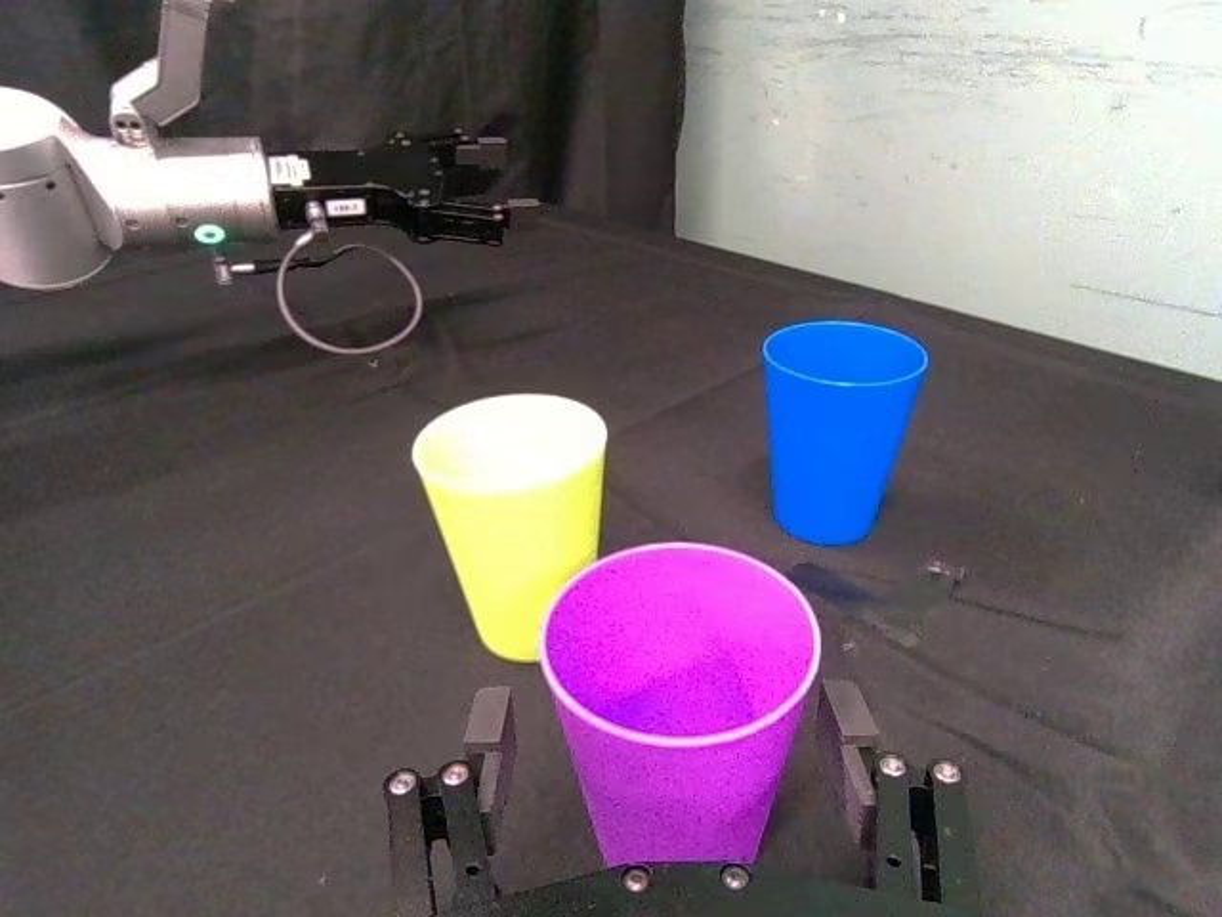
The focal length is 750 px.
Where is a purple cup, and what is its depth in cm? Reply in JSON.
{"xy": [680, 648], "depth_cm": 20.9}
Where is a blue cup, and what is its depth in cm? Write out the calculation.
Position in the image: (821, 472)
Endpoints: (844, 321), (844, 543)
Size in the image = 543 − 321 = 222 px
Real size ≈ 9.6 cm
Depth = focal length × real size / size in the image = 750 × 9.6 / 222 = 32.4 cm
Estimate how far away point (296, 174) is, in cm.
42.1
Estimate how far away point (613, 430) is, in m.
0.42
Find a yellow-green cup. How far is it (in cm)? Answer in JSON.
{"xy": [506, 463], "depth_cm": 27.9}
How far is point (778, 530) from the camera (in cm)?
33.6
